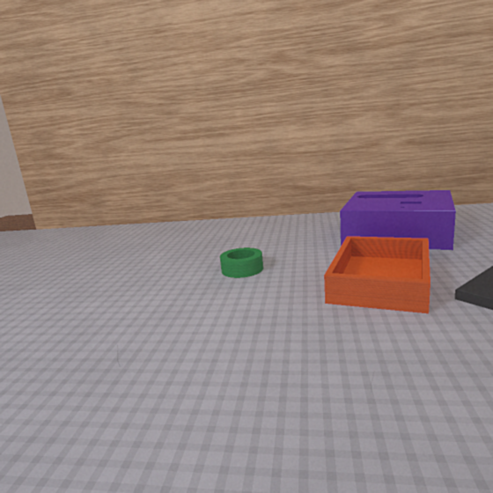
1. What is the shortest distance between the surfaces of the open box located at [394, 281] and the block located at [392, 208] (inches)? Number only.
1.8
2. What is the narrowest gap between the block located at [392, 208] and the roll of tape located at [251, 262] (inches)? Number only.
4.4
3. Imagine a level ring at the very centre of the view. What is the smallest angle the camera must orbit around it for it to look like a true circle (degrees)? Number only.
73
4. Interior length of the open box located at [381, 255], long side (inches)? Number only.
4.2
